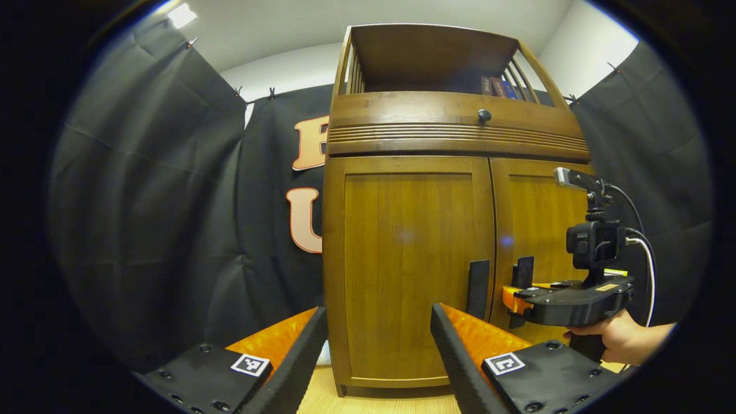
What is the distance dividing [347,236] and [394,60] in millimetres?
773

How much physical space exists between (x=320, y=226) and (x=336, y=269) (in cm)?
64.0

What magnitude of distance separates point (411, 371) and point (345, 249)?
297mm

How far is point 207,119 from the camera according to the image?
78.6 centimetres

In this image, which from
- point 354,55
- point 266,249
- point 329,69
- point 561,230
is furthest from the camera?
point 329,69

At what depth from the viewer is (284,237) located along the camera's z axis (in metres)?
1.022

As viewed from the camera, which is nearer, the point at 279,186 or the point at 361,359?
the point at 361,359

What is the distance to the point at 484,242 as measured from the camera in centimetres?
32.0

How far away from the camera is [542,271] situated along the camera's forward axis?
0.289m

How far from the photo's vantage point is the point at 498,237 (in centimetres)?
31.5

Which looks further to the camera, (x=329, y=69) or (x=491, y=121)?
(x=329, y=69)

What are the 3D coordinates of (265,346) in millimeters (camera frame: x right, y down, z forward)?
(-53, 81, 83)

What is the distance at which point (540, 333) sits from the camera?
265 millimetres

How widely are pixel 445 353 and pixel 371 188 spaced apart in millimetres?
292

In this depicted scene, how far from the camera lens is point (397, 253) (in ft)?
1.103

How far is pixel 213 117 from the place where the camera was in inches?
32.46

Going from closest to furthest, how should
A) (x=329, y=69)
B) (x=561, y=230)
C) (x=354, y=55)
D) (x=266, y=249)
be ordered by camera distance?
(x=561, y=230) < (x=354, y=55) < (x=266, y=249) < (x=329, y=69)

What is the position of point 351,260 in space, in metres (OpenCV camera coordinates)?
(-0.027, 0.095, 0.341)

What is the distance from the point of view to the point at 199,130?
0.748 m

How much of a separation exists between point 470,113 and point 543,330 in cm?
51.2

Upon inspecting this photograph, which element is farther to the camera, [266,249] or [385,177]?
[266,249]

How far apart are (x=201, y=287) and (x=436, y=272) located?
93.2cm

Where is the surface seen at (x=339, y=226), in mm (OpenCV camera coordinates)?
(-45, 34, 347)
